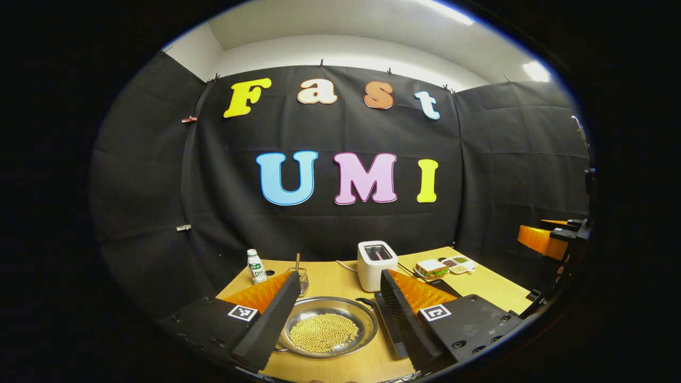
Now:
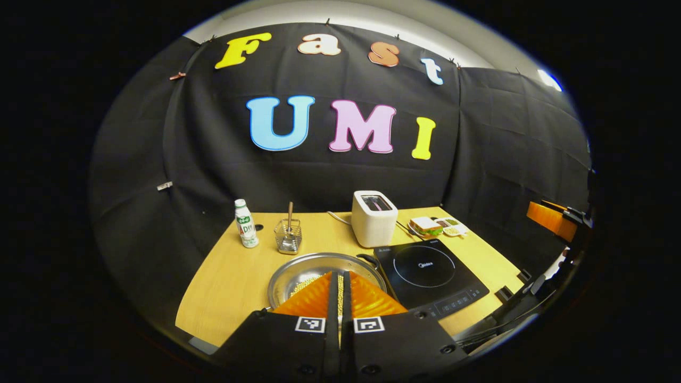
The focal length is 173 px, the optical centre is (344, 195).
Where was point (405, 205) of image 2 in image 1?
[413, 249]
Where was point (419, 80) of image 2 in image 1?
[416, 118]
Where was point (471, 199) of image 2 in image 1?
[483, 232]
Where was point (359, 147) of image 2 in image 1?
[364, 198]
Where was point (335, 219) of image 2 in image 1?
[342, 267]
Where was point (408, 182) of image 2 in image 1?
[415, 227]
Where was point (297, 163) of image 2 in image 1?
[305, 216]
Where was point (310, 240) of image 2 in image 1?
[317, 285]
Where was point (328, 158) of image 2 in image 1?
[334, 212]
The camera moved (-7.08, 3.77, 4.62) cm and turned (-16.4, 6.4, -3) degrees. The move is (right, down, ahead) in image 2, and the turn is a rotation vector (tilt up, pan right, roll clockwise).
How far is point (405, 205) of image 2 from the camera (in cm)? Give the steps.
Same point in image 1: (413, 249)
Lens distortion: too large to triangulate
Estimated depth ≈ 108.7 cm
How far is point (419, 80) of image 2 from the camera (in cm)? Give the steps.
Same point in image 1: (416, 118)
Lens distortion: too large to triangulate
Estimated depth ≈ 75.4 cm
